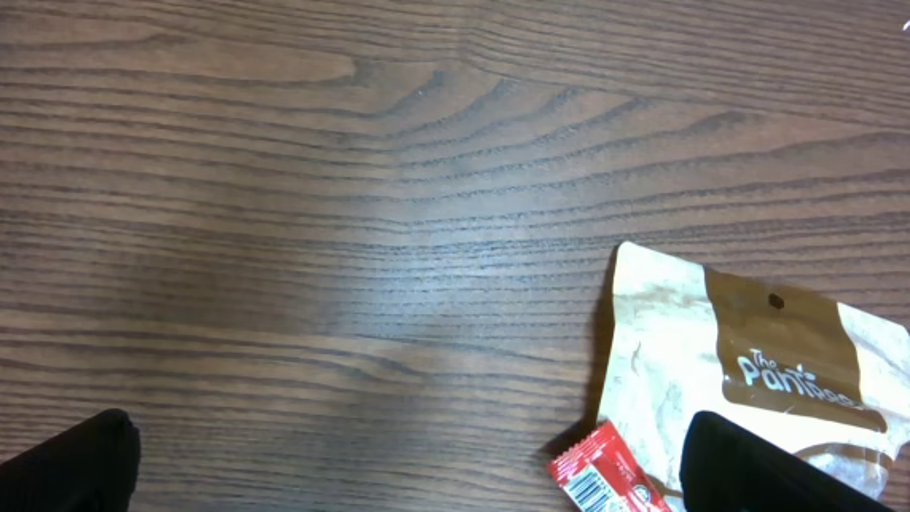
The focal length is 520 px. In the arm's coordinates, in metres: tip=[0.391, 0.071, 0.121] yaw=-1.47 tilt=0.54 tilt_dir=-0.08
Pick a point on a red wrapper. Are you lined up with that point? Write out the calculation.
Red wrapper: at (598, 472)
Going straight down, the gripper lands at: (369, 358)
Gap right in the picture ≈ 0.094 m
Gap up in the picture ≈ -0.046 m
Picture right, in the arm's axes = (cos(yaw), sin(yaw)) = (cos(-1.47), sin(-1.47)) = (0.101, -0.995)
Picture up, in the arm's axes = (-sin(yaw), cos(yaw)) = (0.995, 0.101)
Move = gap right × picture right + gap up × picture up = 0.094 × (0.101, -0.995) + (-0.046) × (0.995, 0.101) = (-0.036, -0.098) m
New position = tip + move = (0.391, 0.071) + (-0.036, -0.098) = (0.355, -0.027) m
Distance to move = √((-0.036)² + (-0.098)²) = 0.104 m
Lined up (within 0.02 m)? 0.104 ≥ 0.02, so no
